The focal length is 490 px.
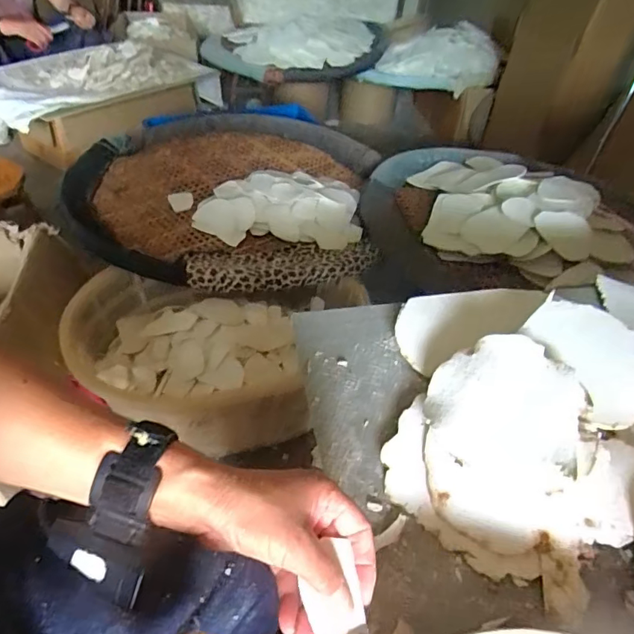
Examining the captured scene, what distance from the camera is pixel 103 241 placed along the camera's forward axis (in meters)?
1.13

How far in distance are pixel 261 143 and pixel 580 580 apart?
1468 millimetres

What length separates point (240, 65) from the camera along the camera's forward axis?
2.31 meters

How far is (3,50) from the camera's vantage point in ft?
6.87

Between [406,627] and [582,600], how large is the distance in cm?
12.8

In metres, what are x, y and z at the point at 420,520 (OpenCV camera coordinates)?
(0.082, 0.162, 0.387)

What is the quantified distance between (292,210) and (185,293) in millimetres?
333

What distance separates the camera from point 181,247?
3.666 ft

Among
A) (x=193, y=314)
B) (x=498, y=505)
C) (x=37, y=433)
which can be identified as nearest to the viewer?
(x=37, y=433)

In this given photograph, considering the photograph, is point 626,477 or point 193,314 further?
point 193,314

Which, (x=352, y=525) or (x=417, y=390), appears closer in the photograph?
(x=352, y=525)

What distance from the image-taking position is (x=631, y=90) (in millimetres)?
1417

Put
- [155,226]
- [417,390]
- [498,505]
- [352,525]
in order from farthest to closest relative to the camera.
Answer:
[155,226]
[417,390]
[498,505]
[352,525]

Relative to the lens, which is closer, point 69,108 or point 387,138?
point 69,108

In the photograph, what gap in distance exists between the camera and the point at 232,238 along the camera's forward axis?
115.3 centimetres

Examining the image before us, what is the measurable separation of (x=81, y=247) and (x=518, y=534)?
1056 millimetres

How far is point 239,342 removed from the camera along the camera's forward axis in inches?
36.05

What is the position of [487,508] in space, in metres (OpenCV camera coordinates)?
(0.133, 0.149, 0.377)

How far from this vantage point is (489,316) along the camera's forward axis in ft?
1.81

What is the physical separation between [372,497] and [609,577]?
0.601ft

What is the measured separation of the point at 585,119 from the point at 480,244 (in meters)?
1.07

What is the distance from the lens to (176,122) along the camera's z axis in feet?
5.30

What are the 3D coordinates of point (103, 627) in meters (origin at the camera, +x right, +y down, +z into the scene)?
(-0.158, 0.230, 0.360)
